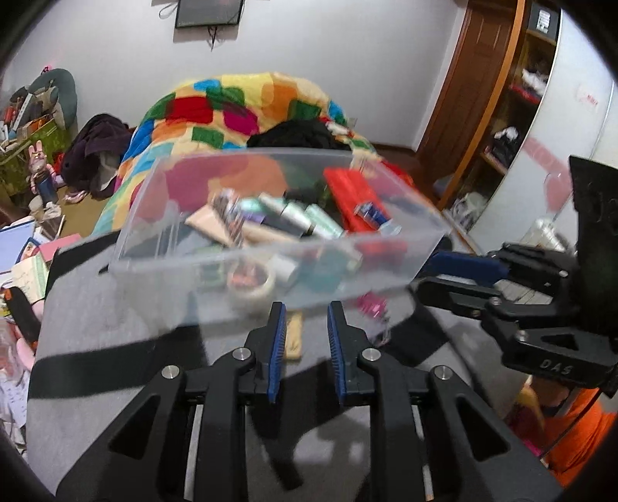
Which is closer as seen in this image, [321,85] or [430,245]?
[430,245]

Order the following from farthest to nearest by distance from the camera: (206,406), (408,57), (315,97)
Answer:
(408,57)
(315,97)
(206,406)

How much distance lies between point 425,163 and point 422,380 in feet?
8.313

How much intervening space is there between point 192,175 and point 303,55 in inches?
64.69

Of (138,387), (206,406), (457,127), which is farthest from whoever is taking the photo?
(457,127)

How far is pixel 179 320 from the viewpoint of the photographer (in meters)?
0.150

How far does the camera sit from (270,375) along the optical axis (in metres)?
0.072

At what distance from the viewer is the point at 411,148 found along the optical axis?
2.280 meters

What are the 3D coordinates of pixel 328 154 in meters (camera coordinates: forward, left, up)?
(0.267, -0.022, 0.113)

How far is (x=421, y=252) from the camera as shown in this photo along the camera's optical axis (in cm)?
19.5

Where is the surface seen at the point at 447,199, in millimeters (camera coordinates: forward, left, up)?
(1345, -899, 325)

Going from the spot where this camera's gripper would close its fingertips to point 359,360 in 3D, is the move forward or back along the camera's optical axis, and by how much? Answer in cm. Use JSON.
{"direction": "back", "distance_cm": 5.5}

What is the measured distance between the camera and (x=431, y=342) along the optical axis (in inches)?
7.05

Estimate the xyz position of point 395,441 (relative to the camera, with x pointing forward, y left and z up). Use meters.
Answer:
(0.042, -0.021, -0.047)

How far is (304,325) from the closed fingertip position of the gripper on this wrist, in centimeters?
5.3

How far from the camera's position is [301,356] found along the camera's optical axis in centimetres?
15.8

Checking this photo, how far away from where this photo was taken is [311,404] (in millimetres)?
131

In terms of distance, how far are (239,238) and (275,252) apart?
2.6 centimetres

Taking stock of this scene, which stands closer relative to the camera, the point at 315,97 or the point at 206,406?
the point at 206,406

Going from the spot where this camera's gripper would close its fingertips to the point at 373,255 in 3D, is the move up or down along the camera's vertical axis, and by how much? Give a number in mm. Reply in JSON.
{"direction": "up", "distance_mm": 31}

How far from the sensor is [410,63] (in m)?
1.462

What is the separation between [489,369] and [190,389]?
246 millimetres

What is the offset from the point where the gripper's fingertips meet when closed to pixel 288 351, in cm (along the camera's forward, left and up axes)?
(1.8, 1.4, -3.4)

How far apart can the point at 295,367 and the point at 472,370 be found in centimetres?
16.2

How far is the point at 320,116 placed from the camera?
828 mm

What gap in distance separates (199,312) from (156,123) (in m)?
0.687
